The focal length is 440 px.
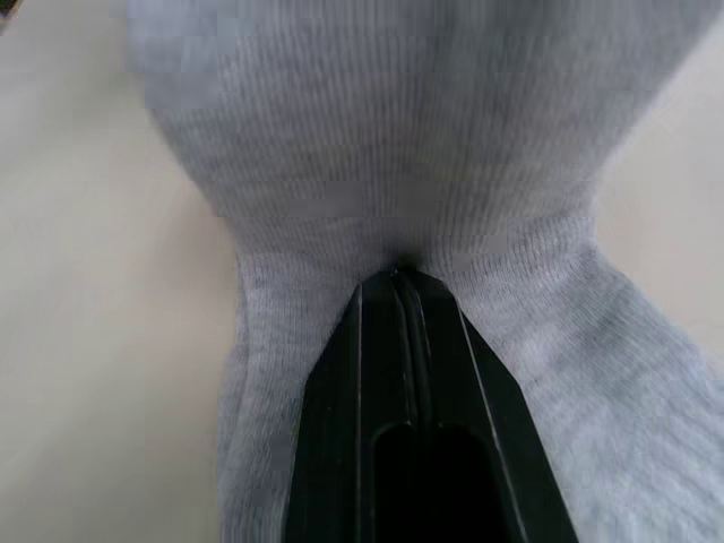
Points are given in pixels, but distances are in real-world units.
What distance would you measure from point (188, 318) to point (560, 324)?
0.249 ft

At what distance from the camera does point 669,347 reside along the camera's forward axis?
8.3 centimetres

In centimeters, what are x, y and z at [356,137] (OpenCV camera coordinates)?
(-0.1, -1.9, 6.6)

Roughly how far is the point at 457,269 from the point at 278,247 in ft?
0.12

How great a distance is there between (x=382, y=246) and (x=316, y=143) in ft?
0.09

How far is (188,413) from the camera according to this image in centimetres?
8.3

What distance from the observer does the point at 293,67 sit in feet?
0.19

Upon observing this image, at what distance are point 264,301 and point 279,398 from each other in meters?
0.02

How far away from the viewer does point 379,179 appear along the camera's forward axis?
0.238 feet

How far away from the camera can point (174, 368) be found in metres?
0.09

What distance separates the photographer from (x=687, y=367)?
3.21 inches

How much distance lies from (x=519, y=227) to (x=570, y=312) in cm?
2.2

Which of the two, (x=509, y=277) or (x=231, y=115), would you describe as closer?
(x=231, y=115)

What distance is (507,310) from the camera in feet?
0.29

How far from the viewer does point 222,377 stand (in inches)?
3.34

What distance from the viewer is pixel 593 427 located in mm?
80

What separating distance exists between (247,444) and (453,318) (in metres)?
0.04

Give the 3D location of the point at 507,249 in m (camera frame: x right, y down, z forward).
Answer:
(0.028, -0.003, 0.087)

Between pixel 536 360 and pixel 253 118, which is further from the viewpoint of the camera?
pixel 536 360

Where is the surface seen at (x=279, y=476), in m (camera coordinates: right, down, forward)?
(-0.014, 0.037, 0.076)
